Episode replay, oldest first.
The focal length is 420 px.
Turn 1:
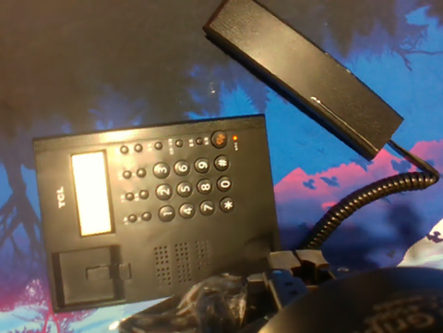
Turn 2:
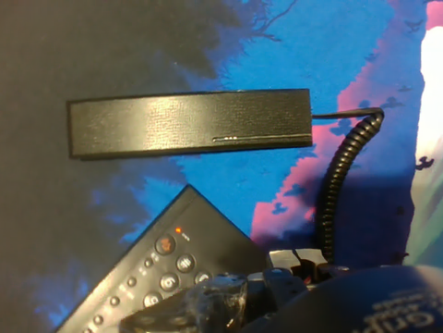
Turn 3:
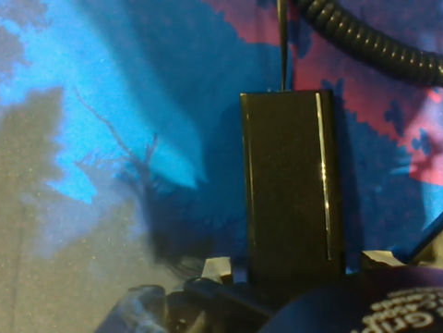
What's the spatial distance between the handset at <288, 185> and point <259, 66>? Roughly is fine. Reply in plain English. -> It's about 63 mm.
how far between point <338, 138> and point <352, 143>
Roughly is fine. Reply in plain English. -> Straight line: 8 mm.
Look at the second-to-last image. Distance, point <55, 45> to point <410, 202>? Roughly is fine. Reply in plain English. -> ~321 mm
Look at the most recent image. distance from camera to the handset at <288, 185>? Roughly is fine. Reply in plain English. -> About 195 mm.
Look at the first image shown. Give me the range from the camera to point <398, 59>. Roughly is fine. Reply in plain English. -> I'd say 252 mm.
